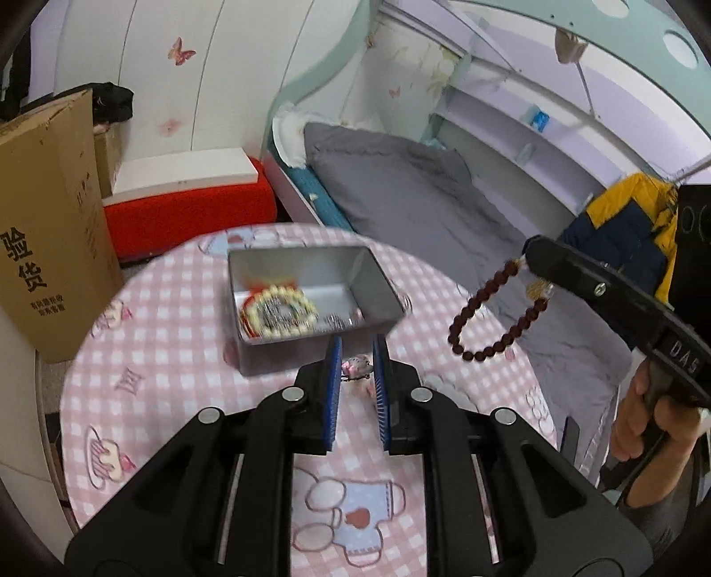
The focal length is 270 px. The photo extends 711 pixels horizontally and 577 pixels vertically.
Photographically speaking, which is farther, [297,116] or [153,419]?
[297,116]

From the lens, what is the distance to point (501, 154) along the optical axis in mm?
1338

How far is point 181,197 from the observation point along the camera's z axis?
854 mm

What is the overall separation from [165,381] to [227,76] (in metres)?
1.249

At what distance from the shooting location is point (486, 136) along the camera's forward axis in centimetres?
142.9

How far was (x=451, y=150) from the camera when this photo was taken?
1657 millimetres

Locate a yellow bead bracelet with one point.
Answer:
(279, 310)

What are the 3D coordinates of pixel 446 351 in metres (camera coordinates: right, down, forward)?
(0.106, 0.094, 0.309)

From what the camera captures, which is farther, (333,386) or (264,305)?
(264,305)

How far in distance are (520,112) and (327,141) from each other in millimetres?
1174

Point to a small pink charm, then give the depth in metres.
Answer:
(355, 367), 0.128 metres

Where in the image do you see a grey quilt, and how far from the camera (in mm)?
(422,199), 1068 mm

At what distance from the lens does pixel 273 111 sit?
1.113m

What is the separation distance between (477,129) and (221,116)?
147.9cm

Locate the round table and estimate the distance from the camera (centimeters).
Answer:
(155, 377), 17.4 centimeters

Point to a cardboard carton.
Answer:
[48, 231]

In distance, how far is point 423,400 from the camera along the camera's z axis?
73mm

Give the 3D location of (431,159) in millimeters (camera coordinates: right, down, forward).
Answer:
(406, -630, 1385)

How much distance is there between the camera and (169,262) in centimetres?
25.7

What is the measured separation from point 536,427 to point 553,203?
140.6 centimetres

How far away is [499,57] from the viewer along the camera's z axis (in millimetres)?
1158

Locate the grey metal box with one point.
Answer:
(378, 289)

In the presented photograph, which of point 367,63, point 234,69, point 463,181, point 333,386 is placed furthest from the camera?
point 463,181
